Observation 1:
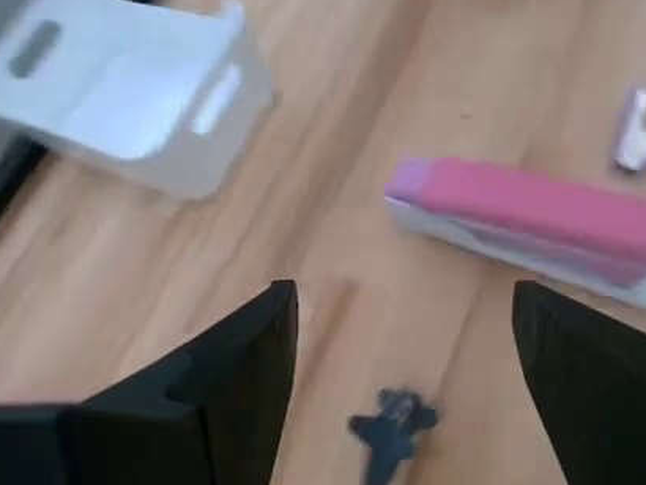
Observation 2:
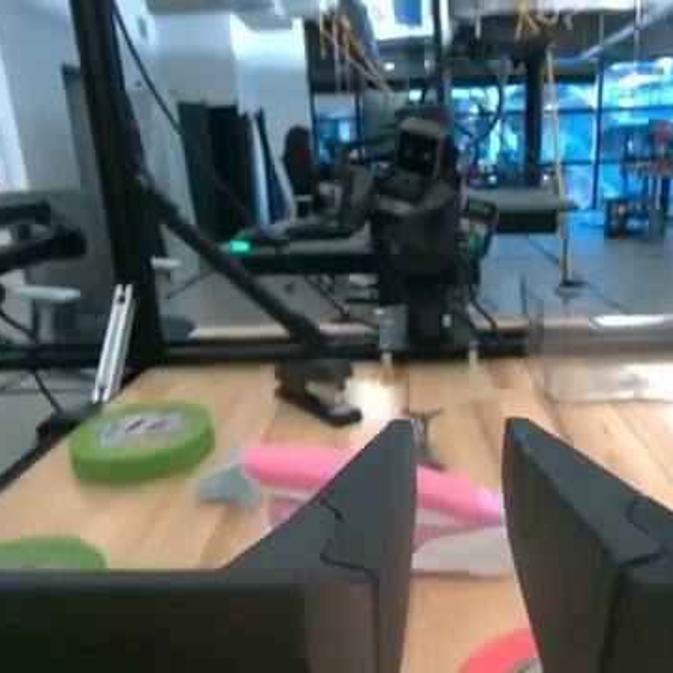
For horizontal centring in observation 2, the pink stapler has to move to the left.
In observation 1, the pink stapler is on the right.
